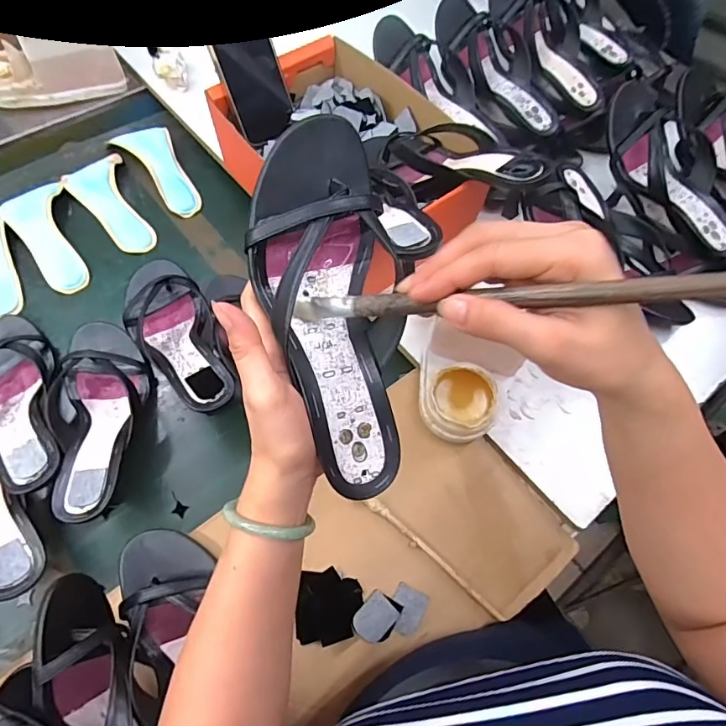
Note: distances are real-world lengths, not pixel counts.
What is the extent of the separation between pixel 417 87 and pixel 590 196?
0.258 metres

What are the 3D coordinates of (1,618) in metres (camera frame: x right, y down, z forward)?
(-0.344, 0.243, 0.450)

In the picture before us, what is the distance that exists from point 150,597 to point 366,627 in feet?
0.621

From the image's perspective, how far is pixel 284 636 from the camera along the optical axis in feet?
1.003

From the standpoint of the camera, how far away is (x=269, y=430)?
0.275 m

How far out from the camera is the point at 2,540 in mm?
431

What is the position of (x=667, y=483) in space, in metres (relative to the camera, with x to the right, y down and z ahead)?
(0.178, 0.070, 0.279)

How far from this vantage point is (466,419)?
48.9 cm

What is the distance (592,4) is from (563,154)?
0.248 meters

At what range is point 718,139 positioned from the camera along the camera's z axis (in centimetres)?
60.5

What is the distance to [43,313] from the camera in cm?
58.9

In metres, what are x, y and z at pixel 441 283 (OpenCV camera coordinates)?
(0.040, -0.040, 0.243)

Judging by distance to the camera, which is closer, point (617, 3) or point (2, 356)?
point (2, 356)

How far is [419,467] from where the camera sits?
1.641 ft

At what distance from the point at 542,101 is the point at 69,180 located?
66.2cm

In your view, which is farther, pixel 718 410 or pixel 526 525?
pixel 718 410

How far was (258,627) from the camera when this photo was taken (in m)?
0.286

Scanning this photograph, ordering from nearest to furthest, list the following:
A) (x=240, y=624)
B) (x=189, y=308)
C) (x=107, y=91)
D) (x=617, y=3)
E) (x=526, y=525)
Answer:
(x=240, y=624) → (x=526, y=525) → (x=189, y=308) → (x=107, y=91) → (x=617, y=3)

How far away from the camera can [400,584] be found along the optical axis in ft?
1.488

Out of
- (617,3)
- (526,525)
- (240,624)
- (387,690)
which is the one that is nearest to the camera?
(240,624)

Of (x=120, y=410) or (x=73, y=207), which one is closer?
(x=120, y=410)

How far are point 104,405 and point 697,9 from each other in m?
1.588

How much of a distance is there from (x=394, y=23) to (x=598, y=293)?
61.1cm
